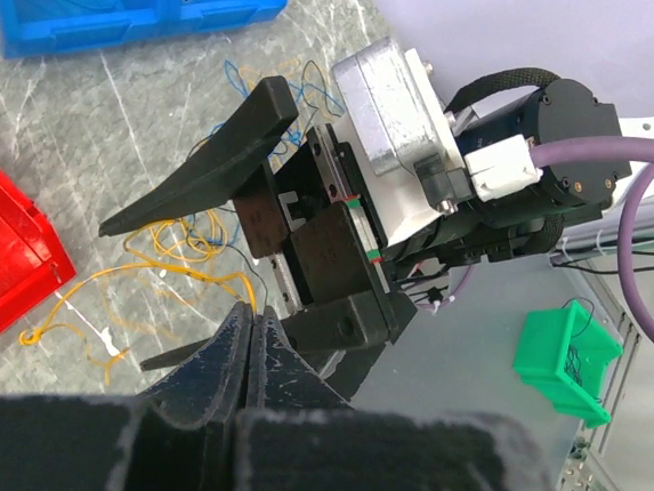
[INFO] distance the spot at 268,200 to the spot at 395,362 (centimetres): 42.7
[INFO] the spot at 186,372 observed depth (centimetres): 8.9
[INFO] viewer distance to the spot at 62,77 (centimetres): 45.6
